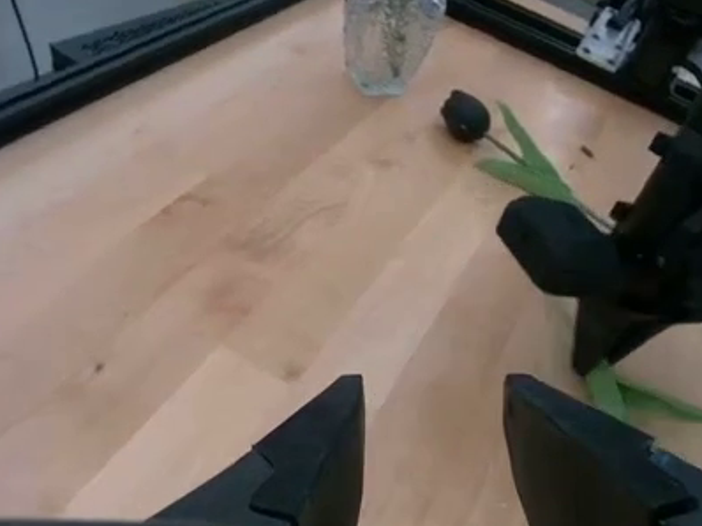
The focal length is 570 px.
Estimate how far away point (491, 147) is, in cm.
51.5
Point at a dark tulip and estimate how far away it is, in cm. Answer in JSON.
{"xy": [464, 113], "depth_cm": 49.3}
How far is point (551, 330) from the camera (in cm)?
38.5
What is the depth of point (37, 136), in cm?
38.7
